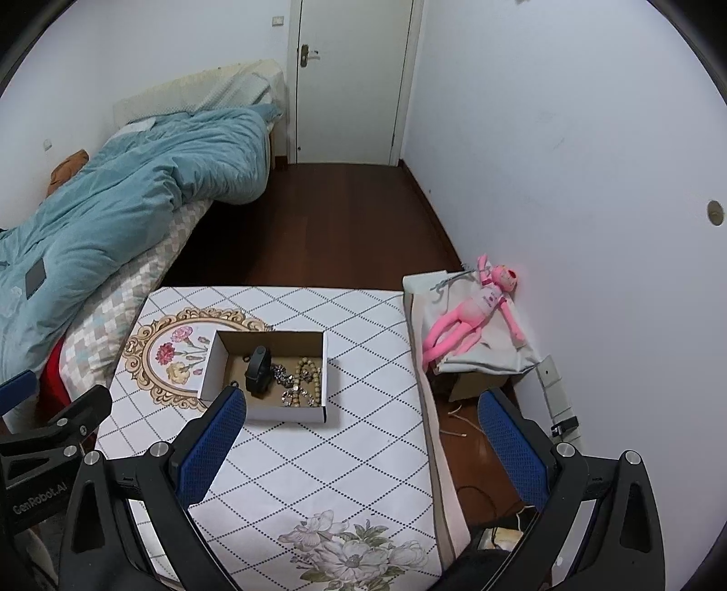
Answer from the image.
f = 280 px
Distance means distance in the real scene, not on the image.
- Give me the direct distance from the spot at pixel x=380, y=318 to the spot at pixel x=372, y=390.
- 5.8 in.
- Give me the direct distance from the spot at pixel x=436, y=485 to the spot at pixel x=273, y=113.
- 80.4 in.
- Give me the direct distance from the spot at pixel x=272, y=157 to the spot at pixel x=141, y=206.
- 69.2 in.
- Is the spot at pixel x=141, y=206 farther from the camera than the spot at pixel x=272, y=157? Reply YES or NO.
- NO.
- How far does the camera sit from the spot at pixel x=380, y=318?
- 20.7 in.
